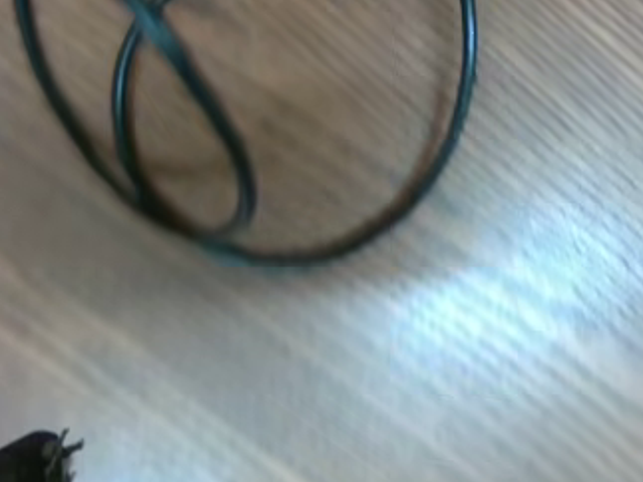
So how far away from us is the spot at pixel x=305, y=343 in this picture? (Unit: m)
Approximately 0.254 metres.
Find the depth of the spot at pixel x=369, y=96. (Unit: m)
Approximately 0.240 metres.
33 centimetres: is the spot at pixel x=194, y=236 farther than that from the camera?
Nope.
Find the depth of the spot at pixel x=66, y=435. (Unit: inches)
Approximately 10.4 inches.
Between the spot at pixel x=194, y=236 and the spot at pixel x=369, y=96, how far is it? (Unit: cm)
Approximately 8.4 centimetres.
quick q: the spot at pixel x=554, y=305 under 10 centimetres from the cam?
Nope.
